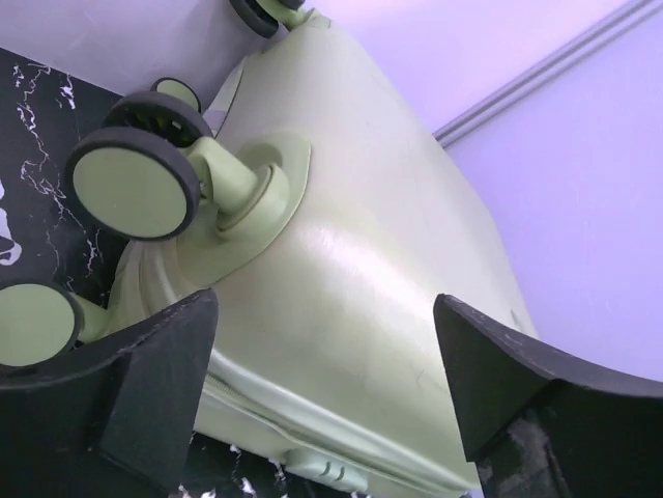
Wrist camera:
- Would denying that the luggage seen at (351,270) is to the right of the wheel seen at (135,182) be a mistake?
- yes
- Which side of the wheel seen at (135,182) needs a block so the luggage seen at (351,270) can't slide sideways into it, left or right, from the camera's view?
- right
- If this photo were flipped upside down, would the luggage seen at (351,270) appear above the wheel seen at (135,182)?
- yes
